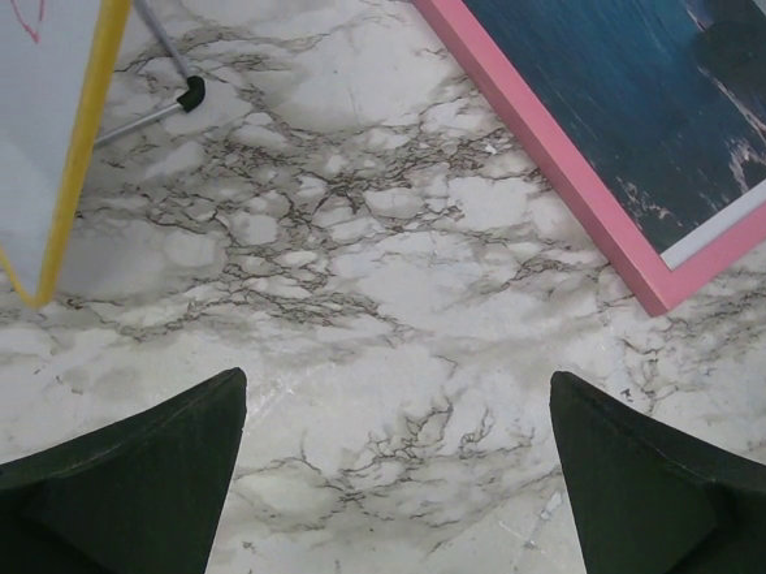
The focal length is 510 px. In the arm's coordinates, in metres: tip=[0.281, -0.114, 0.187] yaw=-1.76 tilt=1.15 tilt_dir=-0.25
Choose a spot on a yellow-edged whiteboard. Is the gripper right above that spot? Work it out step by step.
Yellow-edged whiteboard: at (59, 44)
Where the gripper would land: (370, 424)
Error right in the image ≈ -0.122 m
Error up in the image ≈ 0.121 m
Image right, in the arm's axes = (cos(yaw), sin(yaw)) = (cos(-1.76), sin(-1.76)) = (-0.188, -0.982)
Image up, in the arm's axes = (-sin(yaw), cos(yaw)) = (0.982, -0.188)
Move = error right × image right + error up × image up = -0.122 × (-0.188, -0.982) + 0.121 × (0.982, -0.188) = (0.142, 0.097) m
Goal = tip + move = (0.281, -0.114) + (0.142, 0.097) = (0.423, -0.017) m
Length of the move = √(0.142² + 0.097²) = 0.172 m
Lined up (within 0.02 m)? 0.172 ≥ 0.02, so no
